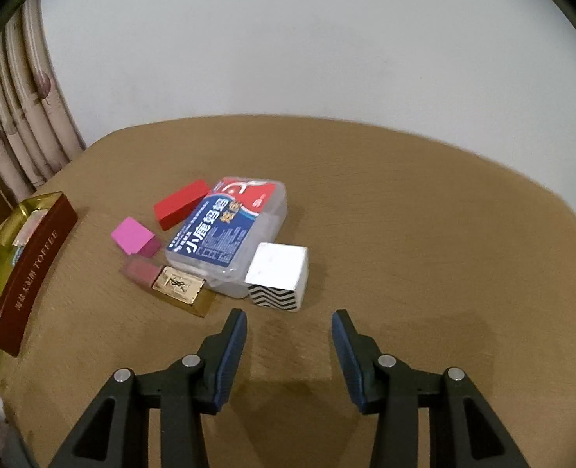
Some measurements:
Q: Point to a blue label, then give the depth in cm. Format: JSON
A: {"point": [230, 230], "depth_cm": 16}
